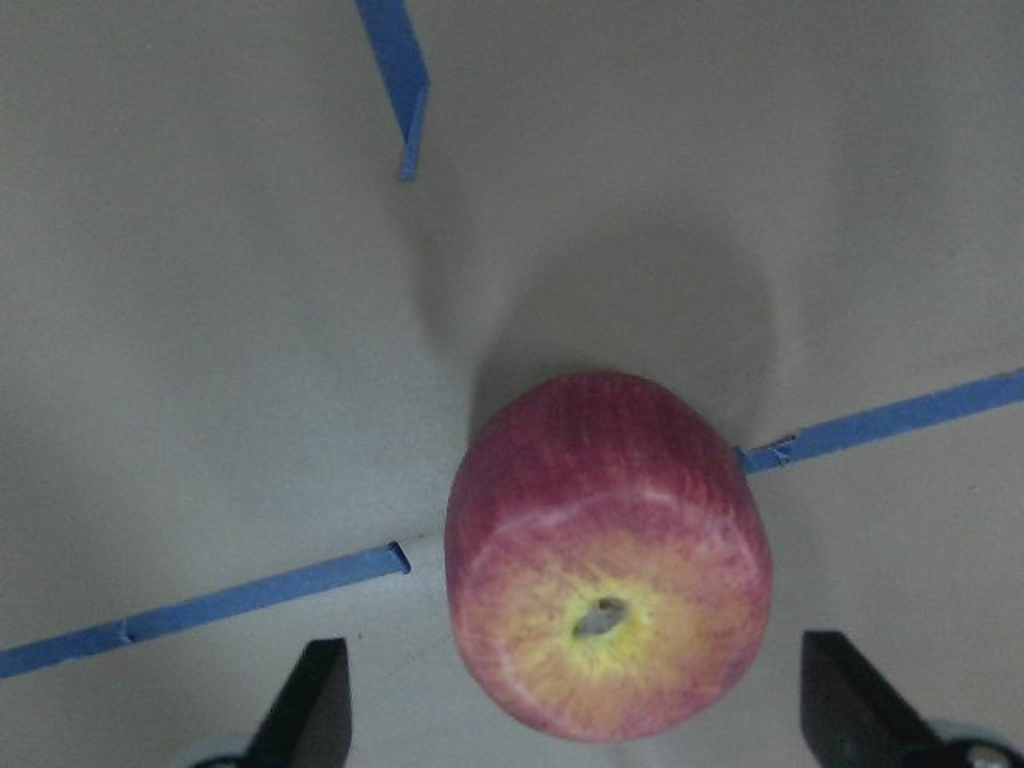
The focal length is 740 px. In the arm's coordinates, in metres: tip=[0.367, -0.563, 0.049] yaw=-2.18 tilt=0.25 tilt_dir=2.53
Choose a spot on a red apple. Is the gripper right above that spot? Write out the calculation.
Red apple: pixel (610, 560)
Going straight down, the gripper lands at: (570, 651)
Offset right in the picture: about 0.007 m
Offset up in the picture: about 0.028 m
Picture right, in the arm's axes = (cos(yaw), sin(yaw)) = (cos(-2.18), sin(-2.18)) = (-0.572, -0.820)
Picture up, in the arm's axes = (-sin(yaw), cos(yaw)) = (0.820, -0.572)
Move = offset right * picture right + offset up * picture up = 0.007 * (-0.572, -0.820) + 0.028 * (0.820, -0.572) = (0.019, -0.022) m
Goal = tip + move = (0.367, -0.563) + (0.019, -0.022) = (0.386, -0.585) m
Distance to move = sqrt(0.019^2 + (-0.022)^2) = 0.029 m
Lined up (within 0.02 m)? 0.029 >= 0.02, so no
